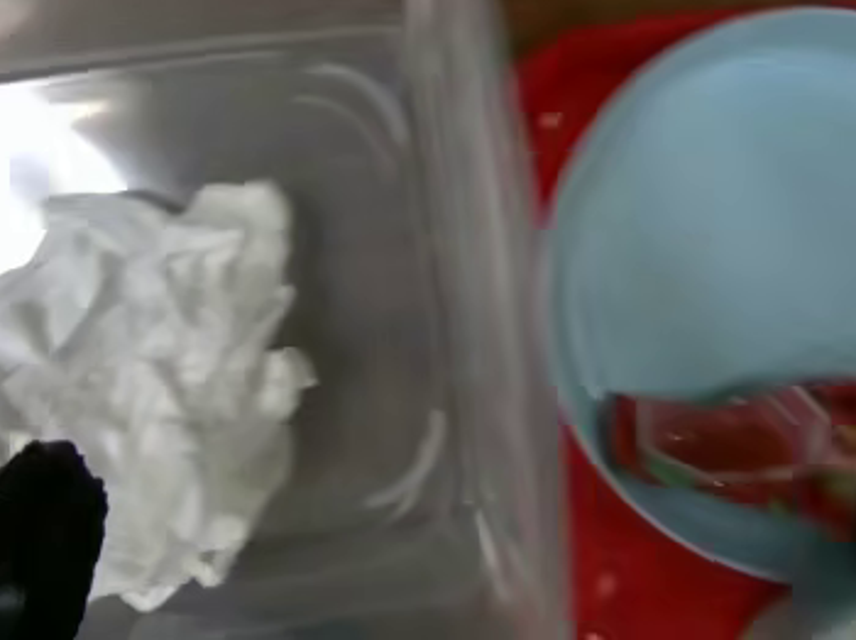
Input: How far does the arm still need to advance before the fingertips are even with the white napkin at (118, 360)?
Output: Approx. 0.104 meters
Input: Which way is the red shiny snack wrapper from the gripper, left or right?
Output: Right
Input: Camera view: the white napkin left or right of the gripper?
Output: Left
